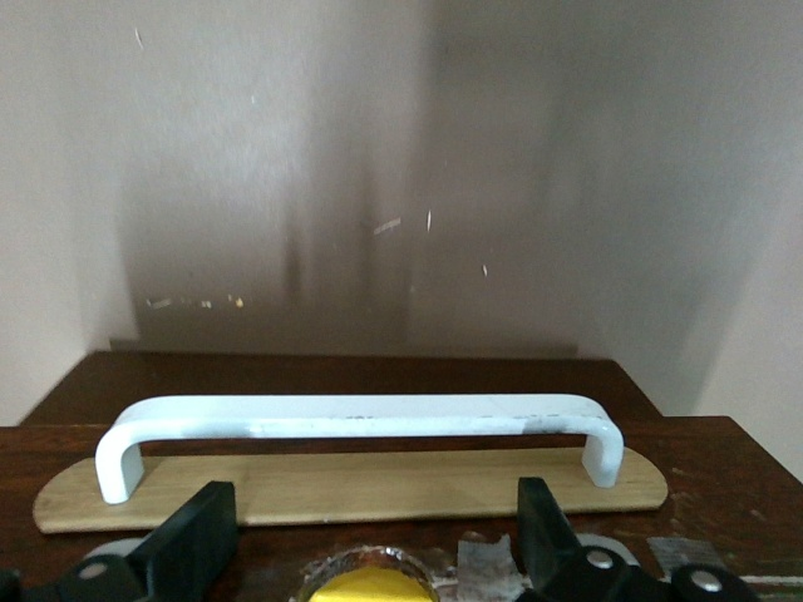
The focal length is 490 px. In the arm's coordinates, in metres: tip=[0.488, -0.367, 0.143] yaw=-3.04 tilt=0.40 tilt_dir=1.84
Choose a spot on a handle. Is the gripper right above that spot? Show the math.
Handle: at (364, 414)
Going straight down, the gripper lands at: (374, 490)
Error right in the image ≈ -0.001 m
Error up in the image ≈ 0.029 m
Image right, in the arm's axes = (cos(yaw), sin(yaw)) = (cos(-3.04), sin(-3.04)) = (-0.995, -0.101)
Image up, in the arm's axes = (-sin(yaw), cos(yaw)) = (0.101, -0.995)
Move = error right · image right + error up · image up = -0.001 · (-0.995, -0.101) + 0.029 · (0.101, -0.995) = (0.004, -0.029) m
New position = tip + move = (0.488, -0.367) + (0.004, -0.029) = (0.492, -0.396) m
Length of the move = √(0.004² + (-0.029)²) = 0.029 m
Lined up (within 0.02 m)? 0.029 ≥ 0.02, so no
